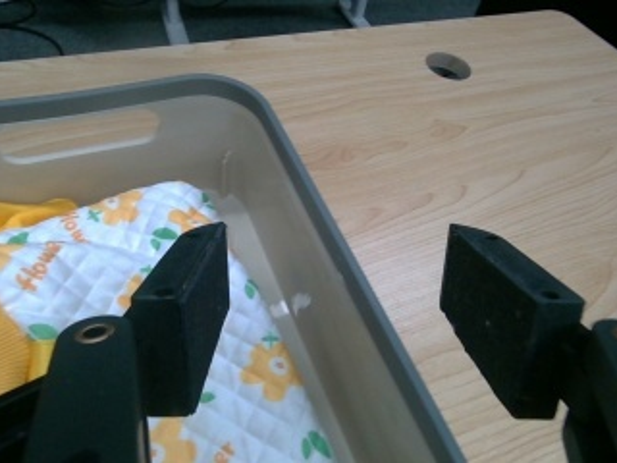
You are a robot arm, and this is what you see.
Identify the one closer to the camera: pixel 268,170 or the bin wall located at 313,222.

The bin wall located at 313,222.

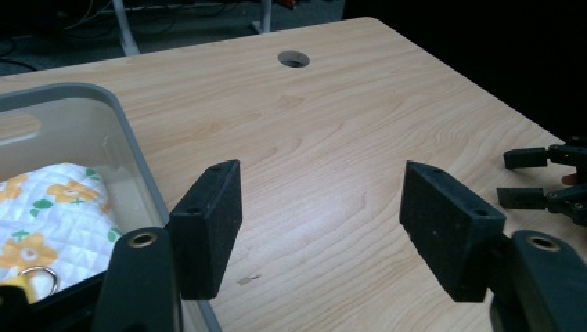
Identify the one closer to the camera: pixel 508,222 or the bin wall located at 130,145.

The bin wall located at 130,145.

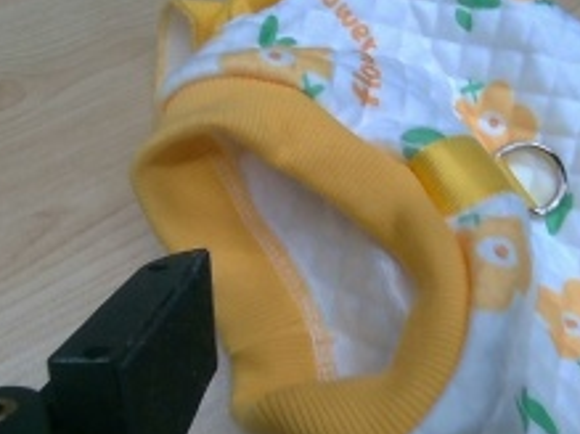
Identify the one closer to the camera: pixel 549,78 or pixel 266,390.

Pixel 266,390.

